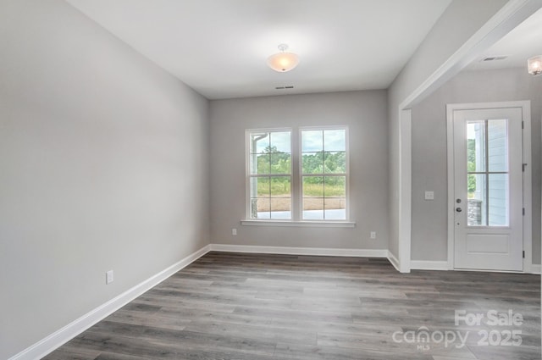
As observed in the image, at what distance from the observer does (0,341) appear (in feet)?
5.32

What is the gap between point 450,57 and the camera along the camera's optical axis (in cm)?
203

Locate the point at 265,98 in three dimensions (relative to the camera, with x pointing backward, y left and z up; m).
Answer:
(-4.50, 0.10, 1.49)

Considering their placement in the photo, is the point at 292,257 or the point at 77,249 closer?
the point at 77,249

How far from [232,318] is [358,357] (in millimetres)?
1153

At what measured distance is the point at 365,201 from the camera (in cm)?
423

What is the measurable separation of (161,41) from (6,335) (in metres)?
2.81

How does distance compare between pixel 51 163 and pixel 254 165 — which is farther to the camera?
pixel 254 165

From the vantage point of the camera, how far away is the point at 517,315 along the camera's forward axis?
7.74 feet

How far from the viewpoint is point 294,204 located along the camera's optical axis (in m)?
4.46

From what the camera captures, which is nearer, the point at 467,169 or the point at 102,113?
the point at 102,113

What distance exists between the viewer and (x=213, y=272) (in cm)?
357

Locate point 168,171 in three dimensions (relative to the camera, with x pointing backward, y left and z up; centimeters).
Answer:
(-347, 146, 12)

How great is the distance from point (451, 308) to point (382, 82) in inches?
124

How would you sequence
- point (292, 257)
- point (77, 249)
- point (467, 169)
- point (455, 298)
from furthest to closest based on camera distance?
1. point (292, 257)
2. point (467, 169)
3. point (455, 298)
4. point (77, 249)

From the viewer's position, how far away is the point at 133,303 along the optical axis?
267 centimetres

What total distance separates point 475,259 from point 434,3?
333 centimetres

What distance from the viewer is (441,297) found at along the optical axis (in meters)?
2.71

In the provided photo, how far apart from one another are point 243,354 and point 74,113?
2.44 m

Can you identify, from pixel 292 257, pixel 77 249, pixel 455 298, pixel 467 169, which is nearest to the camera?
pixel 77 249

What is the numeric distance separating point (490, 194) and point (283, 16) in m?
3.63

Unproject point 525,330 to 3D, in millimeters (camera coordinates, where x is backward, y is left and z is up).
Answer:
(-2123, -2200, -1303)

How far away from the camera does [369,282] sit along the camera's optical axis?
3.14 metres
